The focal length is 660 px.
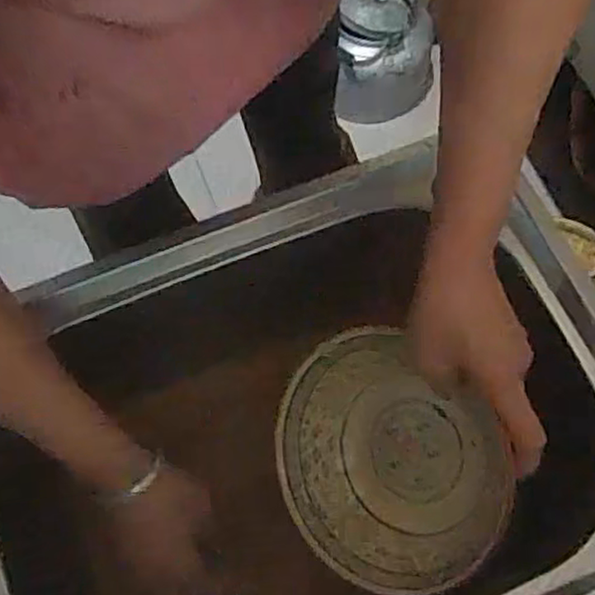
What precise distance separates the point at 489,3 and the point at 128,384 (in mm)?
388

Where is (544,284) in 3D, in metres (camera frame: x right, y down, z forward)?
(0.178, -0.007, 0.487)

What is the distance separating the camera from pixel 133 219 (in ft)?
2.74

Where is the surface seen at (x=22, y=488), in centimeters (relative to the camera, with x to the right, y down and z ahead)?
(-23.4, 16.2, 53.3)

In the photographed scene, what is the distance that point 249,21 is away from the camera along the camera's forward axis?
683mm

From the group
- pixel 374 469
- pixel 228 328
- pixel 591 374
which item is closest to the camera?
pixel 591 374

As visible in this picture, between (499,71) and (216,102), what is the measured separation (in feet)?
1.33

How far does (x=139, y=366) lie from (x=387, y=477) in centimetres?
23.6

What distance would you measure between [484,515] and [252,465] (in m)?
0.20

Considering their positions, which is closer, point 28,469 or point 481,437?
point 481,437

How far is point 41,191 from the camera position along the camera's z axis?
65.8 centimetres

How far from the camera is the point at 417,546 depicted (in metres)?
0.49

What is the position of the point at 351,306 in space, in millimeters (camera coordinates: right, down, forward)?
(50, 12, 610)

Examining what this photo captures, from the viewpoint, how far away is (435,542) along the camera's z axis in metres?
0.49

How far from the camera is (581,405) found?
0.54 metres

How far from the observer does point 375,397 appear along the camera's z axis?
0.54 metres

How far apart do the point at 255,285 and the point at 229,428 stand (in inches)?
5.33

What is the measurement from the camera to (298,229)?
51.2 cm

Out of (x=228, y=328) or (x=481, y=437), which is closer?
(x=481, y=437)

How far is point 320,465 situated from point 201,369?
5.52 inches

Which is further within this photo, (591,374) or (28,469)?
(28,469)

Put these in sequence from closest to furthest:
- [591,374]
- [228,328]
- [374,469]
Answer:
1. [591,374]
2. [374,469]
3. [228,328]

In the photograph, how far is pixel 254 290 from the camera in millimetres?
618
